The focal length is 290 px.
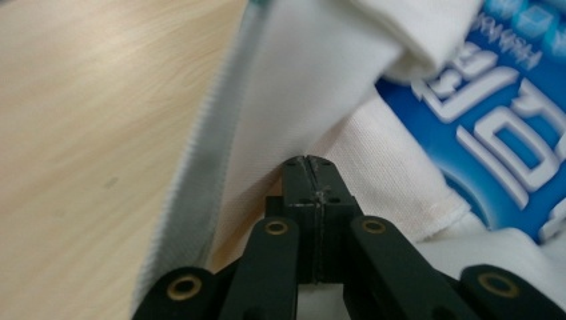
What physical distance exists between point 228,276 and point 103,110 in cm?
18.8

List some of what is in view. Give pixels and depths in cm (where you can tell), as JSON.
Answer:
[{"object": "packet", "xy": [495, 134], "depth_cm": 11.5}, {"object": "grey ribbed strip", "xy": [202, 166]}]

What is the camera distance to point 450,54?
0.12 m

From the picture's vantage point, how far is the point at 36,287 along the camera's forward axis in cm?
15.6

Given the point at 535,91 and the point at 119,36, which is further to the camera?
the point at 119,36

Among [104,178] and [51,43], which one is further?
[51,43]

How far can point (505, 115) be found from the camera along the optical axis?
116 millimetres

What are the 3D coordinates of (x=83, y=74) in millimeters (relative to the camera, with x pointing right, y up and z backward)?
(-147, 64, -212)

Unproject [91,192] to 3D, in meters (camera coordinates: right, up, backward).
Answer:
(-0.118, -0.020, -0.177)

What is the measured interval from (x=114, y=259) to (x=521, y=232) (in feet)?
0.62

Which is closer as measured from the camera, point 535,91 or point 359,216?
point 359,216

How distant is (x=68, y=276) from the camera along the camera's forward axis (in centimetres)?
15.8

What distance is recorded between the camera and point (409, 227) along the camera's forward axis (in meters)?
0.10

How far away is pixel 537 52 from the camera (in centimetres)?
12.2

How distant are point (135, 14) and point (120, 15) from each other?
0.01 meters

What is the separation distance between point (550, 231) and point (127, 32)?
0.932 ft

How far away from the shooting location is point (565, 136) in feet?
0.36

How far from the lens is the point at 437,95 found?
0.12 m
